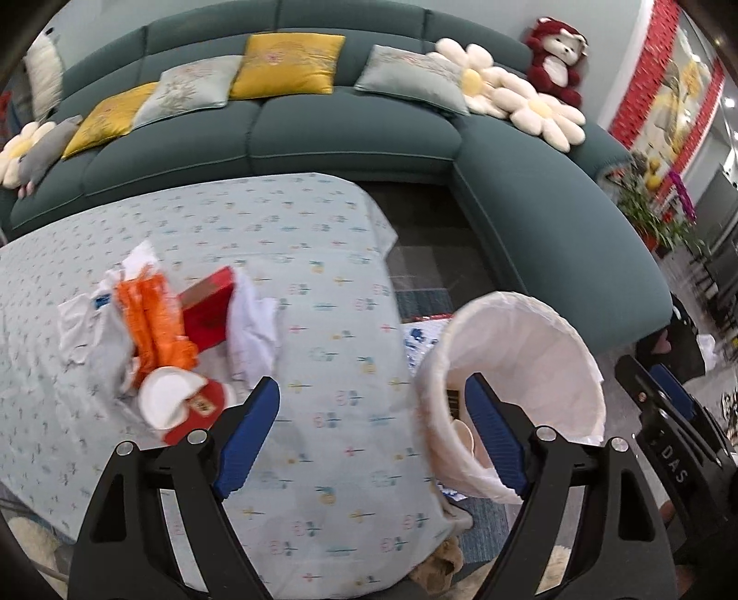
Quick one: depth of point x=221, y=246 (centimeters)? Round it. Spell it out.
thirty-four centimetres
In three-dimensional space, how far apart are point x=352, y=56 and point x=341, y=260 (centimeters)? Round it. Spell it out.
one hundred sixteen centimetres
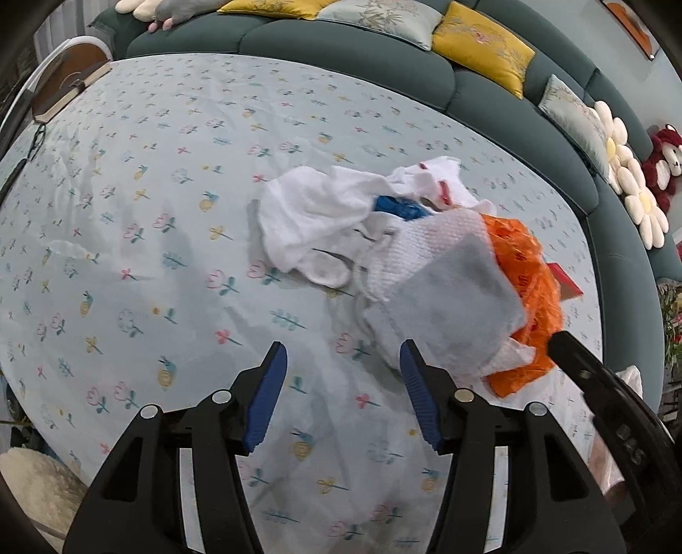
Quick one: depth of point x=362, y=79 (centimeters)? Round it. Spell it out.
fifty-nine centimetres
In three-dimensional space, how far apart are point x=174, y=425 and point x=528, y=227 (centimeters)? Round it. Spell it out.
thirty-seven centimetres
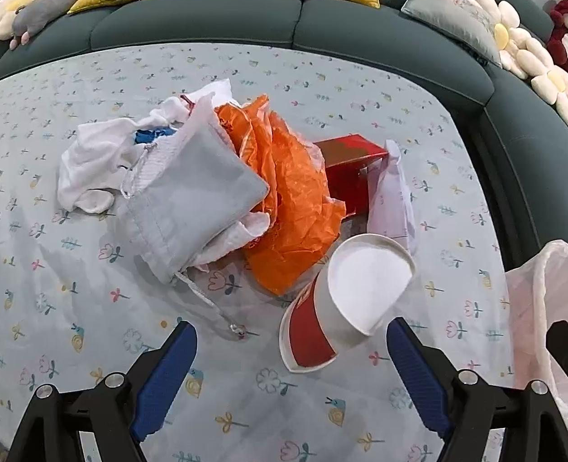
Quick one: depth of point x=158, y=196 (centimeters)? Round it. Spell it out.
eighteen centimetres
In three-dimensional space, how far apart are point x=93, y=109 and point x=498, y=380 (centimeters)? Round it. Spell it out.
fifty-four centimetres
